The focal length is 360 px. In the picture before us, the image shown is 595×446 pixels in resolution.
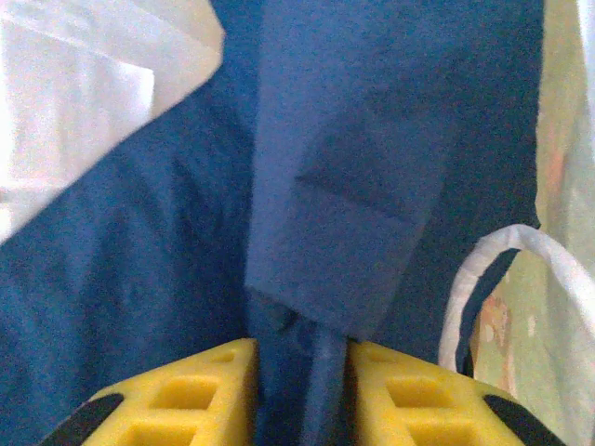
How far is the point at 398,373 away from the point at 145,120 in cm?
9.6

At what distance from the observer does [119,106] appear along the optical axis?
9.9 centimetres

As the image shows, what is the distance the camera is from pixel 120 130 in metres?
0.100

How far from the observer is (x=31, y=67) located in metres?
0.078

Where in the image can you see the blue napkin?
(372,186)

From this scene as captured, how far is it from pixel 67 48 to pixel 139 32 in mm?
22

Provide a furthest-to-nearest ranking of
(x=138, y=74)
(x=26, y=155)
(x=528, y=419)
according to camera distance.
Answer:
(x=138, y=74) > (x=26, y=155) > (x=528, y=419)

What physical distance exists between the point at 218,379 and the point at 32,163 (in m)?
0.062

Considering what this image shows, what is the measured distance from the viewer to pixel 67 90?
85 mm

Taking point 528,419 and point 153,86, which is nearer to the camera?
point 528,419

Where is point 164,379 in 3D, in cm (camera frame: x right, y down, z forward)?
(-2.6, 3.1, 7.0)

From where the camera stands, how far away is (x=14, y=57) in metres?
0.075

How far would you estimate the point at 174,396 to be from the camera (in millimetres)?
70

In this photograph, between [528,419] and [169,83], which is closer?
[528,419]

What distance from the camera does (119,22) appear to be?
3.73 inches

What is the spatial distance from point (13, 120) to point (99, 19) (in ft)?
0.111

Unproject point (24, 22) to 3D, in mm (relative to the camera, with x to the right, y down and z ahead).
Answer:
(-58, -42, 76)

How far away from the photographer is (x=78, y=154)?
0.294ft
